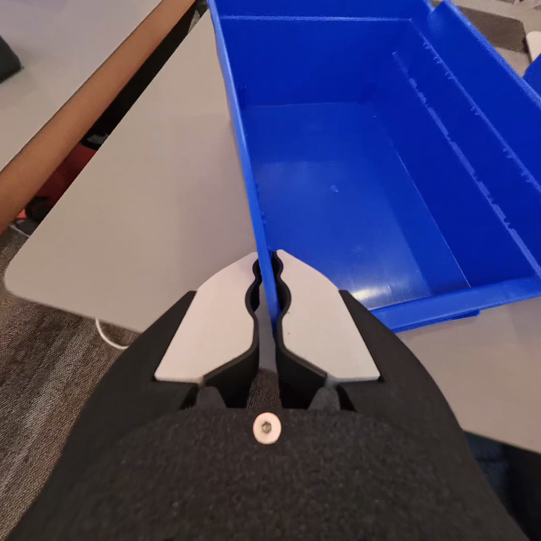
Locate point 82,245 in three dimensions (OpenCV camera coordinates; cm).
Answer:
(-16.7, -2.2, 20.3)

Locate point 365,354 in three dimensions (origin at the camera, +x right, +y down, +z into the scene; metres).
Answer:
(0.029, 0.025, 0.069)

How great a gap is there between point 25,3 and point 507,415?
0.676m

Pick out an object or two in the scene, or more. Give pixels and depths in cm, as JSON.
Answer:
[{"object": "empty blue bin", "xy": [336, 187], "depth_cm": 24.2}]

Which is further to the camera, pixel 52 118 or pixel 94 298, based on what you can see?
pixel 52 118

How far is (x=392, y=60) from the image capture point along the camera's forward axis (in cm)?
24.7

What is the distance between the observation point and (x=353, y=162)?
0.840 ft

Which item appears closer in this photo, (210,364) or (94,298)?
(210,364)

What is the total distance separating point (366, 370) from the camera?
65mm

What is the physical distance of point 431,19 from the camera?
0.209 metres

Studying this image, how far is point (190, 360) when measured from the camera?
67 mm

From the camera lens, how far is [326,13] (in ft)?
0.693

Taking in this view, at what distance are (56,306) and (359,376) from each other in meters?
0.230

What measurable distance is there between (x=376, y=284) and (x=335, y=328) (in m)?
0.149

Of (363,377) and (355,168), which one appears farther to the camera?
(355,168)

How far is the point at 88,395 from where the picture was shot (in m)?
0.765

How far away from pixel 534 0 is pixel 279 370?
2801 mm

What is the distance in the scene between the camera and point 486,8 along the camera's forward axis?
1.402 feet
